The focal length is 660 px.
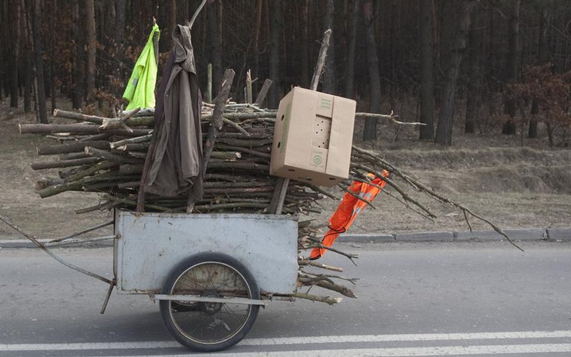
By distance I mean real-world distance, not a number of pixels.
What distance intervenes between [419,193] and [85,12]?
1227 centimetres

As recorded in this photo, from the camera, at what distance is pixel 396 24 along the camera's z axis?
112 feet

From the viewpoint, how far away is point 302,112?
471cm

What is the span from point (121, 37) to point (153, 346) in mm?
12562

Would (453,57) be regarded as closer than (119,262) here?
No

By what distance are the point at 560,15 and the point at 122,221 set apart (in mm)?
20748

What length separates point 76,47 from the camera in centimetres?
2245

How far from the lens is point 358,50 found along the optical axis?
102 ft

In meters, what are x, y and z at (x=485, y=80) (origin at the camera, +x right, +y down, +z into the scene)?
(9.07, -4.42, 29.78)

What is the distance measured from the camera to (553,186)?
572 inches

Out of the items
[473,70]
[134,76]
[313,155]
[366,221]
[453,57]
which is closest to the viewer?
[313,155]

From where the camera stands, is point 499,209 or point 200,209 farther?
point 499,209

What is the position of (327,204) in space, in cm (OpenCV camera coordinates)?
(75, 47, 1172)

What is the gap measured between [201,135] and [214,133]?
4.3 inches

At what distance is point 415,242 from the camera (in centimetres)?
928

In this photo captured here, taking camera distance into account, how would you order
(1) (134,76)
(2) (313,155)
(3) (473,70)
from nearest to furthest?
(2) (313,155) → (1) (134,76) → (3) (473,70)

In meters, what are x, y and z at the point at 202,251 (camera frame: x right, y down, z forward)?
(-0.60, 0.53, 4.77)

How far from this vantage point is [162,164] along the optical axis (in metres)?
4.61

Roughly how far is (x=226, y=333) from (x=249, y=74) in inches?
85.9

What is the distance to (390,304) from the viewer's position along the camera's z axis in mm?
6363

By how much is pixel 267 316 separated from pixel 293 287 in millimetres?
1102

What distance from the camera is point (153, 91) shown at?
18.4 feet

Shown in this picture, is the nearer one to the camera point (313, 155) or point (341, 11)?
point (313, 155)
